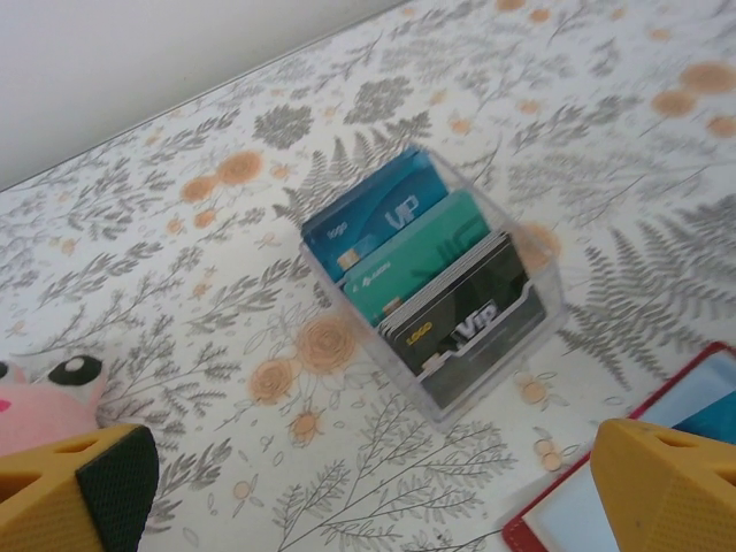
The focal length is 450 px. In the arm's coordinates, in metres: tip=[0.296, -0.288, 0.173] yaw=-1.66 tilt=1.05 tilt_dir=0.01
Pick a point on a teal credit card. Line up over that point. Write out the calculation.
Teal credit card: pixel (435, 240)
Spot straight below the gripper: (432, 524)
Offset right in the image ≈ 0.019 m
Offset up in the image ≈ 0.136 m
Image right, in the arm's axes = (cos(yaw), sin(yaw)) = (cos(-1.66), sin(-1.66)) = (-0.089, -0.996)
Image up, in the arm's axes = (-sin(yaw), cos(yaw)) = (0.996, -0.089)
Move = offset right * image right + offset up * image up = 0.019 * (-0.089, -0.996) + 0.136 * (0.996, -0.089) = (0.134, -0.031) m
Goal = tip + move = (0.296, -0.288) + (0.134, -0.031) = (0.430, -0.319) m
Distance to move = sqrt(0.134^2 + (-0.031)^2) = 0.138 m
Already lined up (within 0.02 m)? 0.138 >= 0.02, so no
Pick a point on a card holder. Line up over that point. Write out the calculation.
Card holder: pixel (445, 390)
Spot straight below the gripper: (432, 524)
Offset right in the image ≈ 0.014 m
Offset up in the image ≈ 0.064 m
Image right, in the arm's axes = (cos(yaw), sin(yaw)) = (cos(-1.66), sin(-1.66)) = (-0.089, -0.996)
Image up, in the arm's axes = (-sin(yaw), cos(yaw)) = (0.996, -0.089)
Move = offset right * image right + offset up * image up = 0.014 * (-0.089, -0.996) + 0.064 * (0.996, -0.089) = (0.062, -0.020) m
Goal = tip + move = (0.296, -0.288) + (0.062, -0.020) = (0.358, -0.308) m
Distance to move = sqrt(0.062^2 + (-0.020)^2) = 0.065 m
Already lined up (within 0.02 m)? 0.065 >= 0.02, so no
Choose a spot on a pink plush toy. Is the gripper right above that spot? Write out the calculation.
Pink plush toy: pixel (47, 411)
Spot straight below the gripper: (432, 524)
Offset right in the image ≈ -0.192 m
Offset up in the image ≈ 0.052 m
Image right, in the arm's axes = (cos(yaw), sin(yaw)) = (cos(-1.66), sin(-1.66)) = (-0.089, -0.996)
Image up, in the arm's axes = (-sin(yaw), cos(yaw)) = (0.996, -0.089)
Move = offset right * image right + offset up * image up = -0.192 * (-0.089, -0.996) + 0.052 * (0.996, -0.089) = (0.069, 0.187) m
Goal = tip + move = (0.296, -0.288) + (0.069, 0.187) = (0.365, -0.101) m
Distance to move = sqrt(0.069^2 + 0.187^2) = 0.199 m
Lined up (within 0.02 m)? 0.199 >= 0.02, so no
